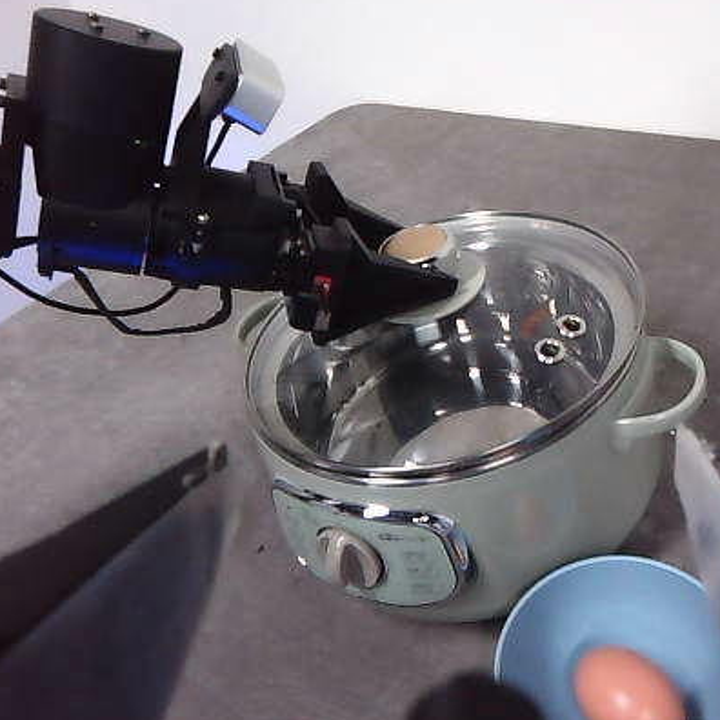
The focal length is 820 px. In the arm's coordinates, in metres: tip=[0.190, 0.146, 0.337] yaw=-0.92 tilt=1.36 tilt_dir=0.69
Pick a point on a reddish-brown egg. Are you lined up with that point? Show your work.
Reddish-brown egg: at (626, 699)
Where the gripper would land if lowered straight down: below the image
Offset right in the image: about 0.040 m
Offset up in the image: about 0.125 m
Image right, in the arm's axes = (cos(yaw), sin(yaw)) = (cos(-0.92), sin(-0.92)) = (0.606, -0.796)
Image up, in the arm's axes = (-sin(yaw), cos(yaw)) = (0.796, 0.606)
Move = offset right * image right + offset up * image up = 0.040 * (0.606, -0.796) + 0.125 * (0.796, 0.606) = (0.124, 0.044) m
Goal = tip + move = (0.190, 0.146) + (0.124, 0.044) = (0.314, 0.190) m
Distance to move = sqrt(0.124^2 + 0.044^2) = 0.132 m
Lined up (within 0.02 m)? 0.132 >= 0.02, so no
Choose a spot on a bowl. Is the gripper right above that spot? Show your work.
Bowl: at (626, 600)
Where the gripper would land if lowered straight down: below the image
Offset right in the image: about 0.047 m
Offset up in the image: about 0.176 m
Image right, in the arm's axes = (cos(yaw), sin(yaw)) = (cos(-0.92), sin(-0.92)) = (0.606, -0.796)
Image up, in the arm's axes = (-sin(yaw), cos(yaw)) = (0.796, 0.606)
Move = offset right * image right + offset up * image up = 0.047 * (0.606, -0.796) + 0.176 * (0.796, 0.606) = (0.169, 0.069) m
Goal = tip + move = (0.190, 0.146) + (0.169, 0.069) = (0.359, 0.215) m
Distance to move = sqrt(0.169^2 + 0.069^2) = 0.183 m
Lined up (within 0.02 m)? 0.183 >= 0.02, so no
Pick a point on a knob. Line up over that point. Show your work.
Knob: at (351, 564)
Where the gripper would land if lowered straight down: below the image
Offset right in the image: about -0.090 m
Offset up in the image: about 0.180 m
Image right, in the arm's axes = (cos(yaw), sin(yaw)) = (cos(-0.92), sin(-0.92)) = (0.606, -0.796)
Image up, in the arm's axes = (-sin(yaw), cos(yaw)) = (0.796, 0.606)
Move = offset right * image right + offset up * image up = -0.090 * (0.606, -0.796) + 0.180 * (0.796, 0.606) = (0.089, 0.181) m
Goal = tip + move = (0.190, 0.146) + (0.089, 0.181) = (0.279, 0.327) m
Distance to move = sqrt(0.089^2 + 0.181^2) = 0.202 m
Already lined up (within 0.02 m)? 0.202 >= 0.02, so no
